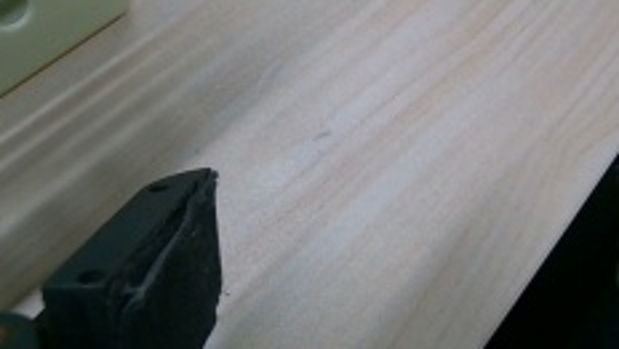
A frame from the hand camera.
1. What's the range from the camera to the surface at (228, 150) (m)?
0.138
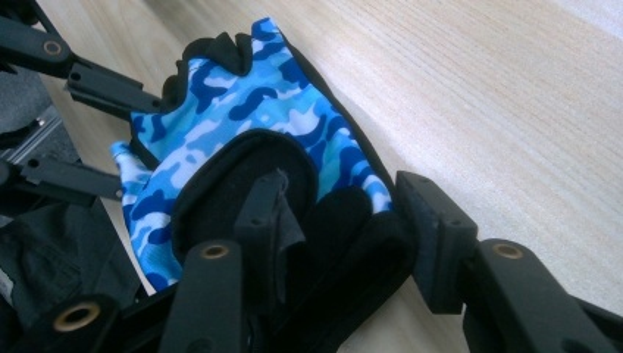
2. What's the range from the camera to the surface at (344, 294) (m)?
0.084
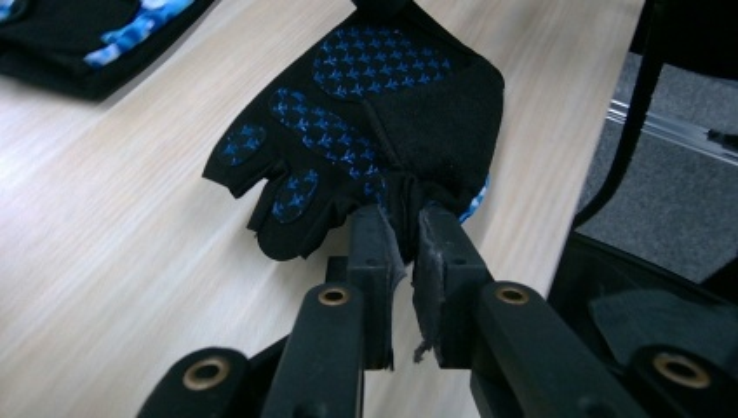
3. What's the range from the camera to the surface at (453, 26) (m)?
0.204
